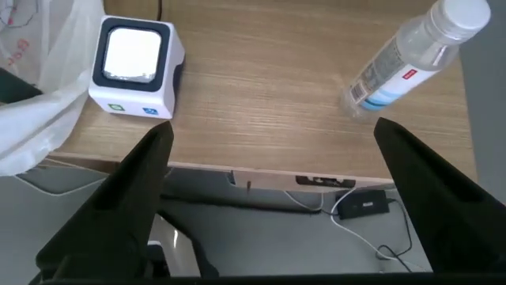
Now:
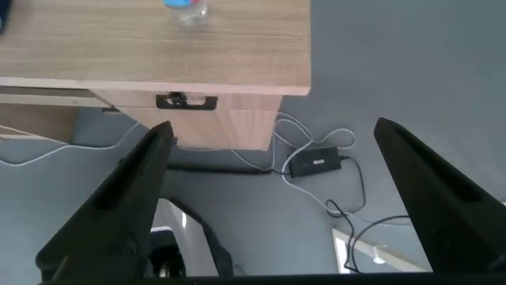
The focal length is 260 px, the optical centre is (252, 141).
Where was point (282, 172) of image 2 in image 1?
[331, 212]
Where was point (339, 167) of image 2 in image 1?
[387, 210]
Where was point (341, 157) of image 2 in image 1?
[388, 199]
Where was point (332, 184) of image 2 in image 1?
[379, 226]
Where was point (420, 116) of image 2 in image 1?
hidden
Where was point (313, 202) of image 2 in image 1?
[361, 244]
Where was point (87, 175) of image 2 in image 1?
hidden
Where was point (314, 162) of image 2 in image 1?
[363, 205]
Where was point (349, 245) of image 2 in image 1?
out of view
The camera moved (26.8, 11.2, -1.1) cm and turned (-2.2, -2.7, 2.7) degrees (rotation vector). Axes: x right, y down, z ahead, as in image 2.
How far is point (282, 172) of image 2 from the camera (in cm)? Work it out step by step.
In image 1: (331, 212)
Lens distortion: small
Without the rotation = (331, 212) rotated by (2.2, 2.7, -2.7) degrees = (347, 198)
Disparity in x = 347 - 282 = 65 px
Pixels from centre = 347 - 252 = 95 px
Depth = (focal length * move right - pixels from centre * move ahead) / disparity = (260 * 26.8 - 95 * (-1.1)) / 65 = (6968 - (-104.5)) / 65 = 7072.5 / 65 = 108.8 cm
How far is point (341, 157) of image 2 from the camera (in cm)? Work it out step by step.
In image 1: (388, 199)
Lens distortion: small
Without the rotation = (388, 199) rotated by (2.2, 2.7, -2.7) degrees = (405, 183)
Disparity in x = 405 - 341 = 64 px
Pixels from centre = 405 - 252 = 153 px
Depth = (focal length * move right - pixels from centre * move ahead) / disparity = (260 * 26.8 - 153 * (-1.1)) / 64 = (6968 - (-168.3)) / 64 = 7136.3 / 64 = 111.5 cm
